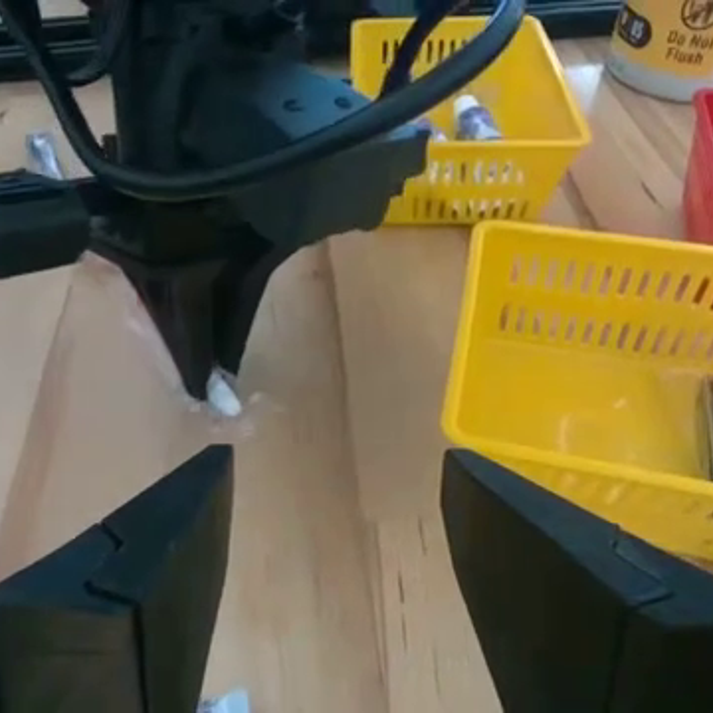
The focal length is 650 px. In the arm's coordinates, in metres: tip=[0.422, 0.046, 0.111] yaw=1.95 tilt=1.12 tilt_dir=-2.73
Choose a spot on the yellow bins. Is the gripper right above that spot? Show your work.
Yellow bins: at (672, 377)
Where the gripper would land: (351, 693)
Gap right in the image: about 0.140 m
Gap up in the image: about 0.117 m
Image right, in the arm's axes = (cos(yaw), sin(yaw)) = (cos(1.95), sin(1.95)) = (-0.370, 0.929)
Image up, in the arm's axes = (-sin(yaw), cos(yaw)) = (-0.929, -0.370)
Move = gap right * image right + gap up * image up = 0.140 * (-0.370, 0.929) + 0.117 * (-0.929, -0.370) = (-0.160, 0.087) m
Target = tip + move = (0.422, 0.046) + (-0.160, 0.087) = (0.262, 0.133) m
Length of the move = sqrt((-0.160)^2 + 0.087^2) = 0.182 m
Lined up (within 0.02 m)? 0.182 >= 0.02, so no
